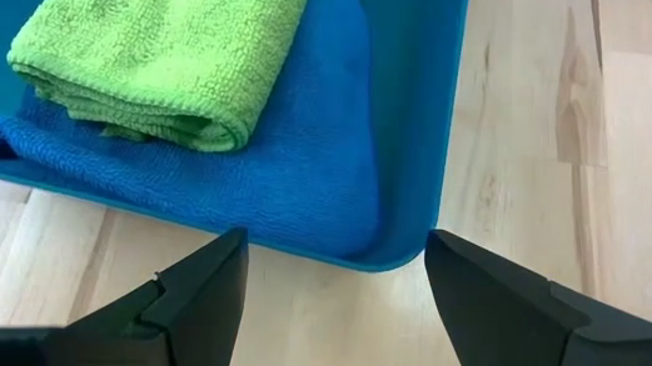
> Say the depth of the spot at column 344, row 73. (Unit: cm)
Approx. 17.8 cm.
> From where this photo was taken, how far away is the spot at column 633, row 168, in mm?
Approx. 193 mm.
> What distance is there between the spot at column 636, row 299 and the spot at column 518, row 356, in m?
Approx. 0.144 m.
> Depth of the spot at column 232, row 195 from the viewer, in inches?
Approx. 5.9 in.
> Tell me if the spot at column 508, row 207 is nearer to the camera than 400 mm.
Yes.
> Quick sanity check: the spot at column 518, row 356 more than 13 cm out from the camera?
No.
